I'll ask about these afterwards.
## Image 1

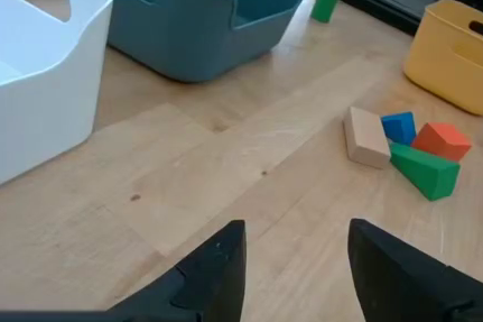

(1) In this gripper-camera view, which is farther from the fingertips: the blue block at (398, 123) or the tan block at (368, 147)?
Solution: The blue block.
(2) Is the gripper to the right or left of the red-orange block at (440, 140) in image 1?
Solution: Left.
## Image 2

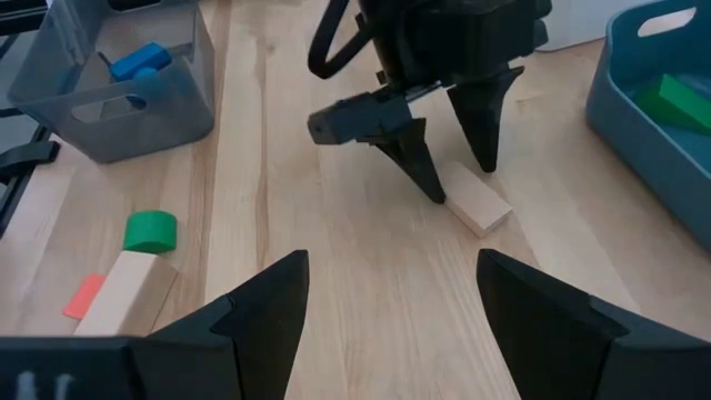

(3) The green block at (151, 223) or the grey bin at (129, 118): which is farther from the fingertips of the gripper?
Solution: The grey bin.
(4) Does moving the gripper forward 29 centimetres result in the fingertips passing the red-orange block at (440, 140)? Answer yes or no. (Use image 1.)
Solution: Yes.
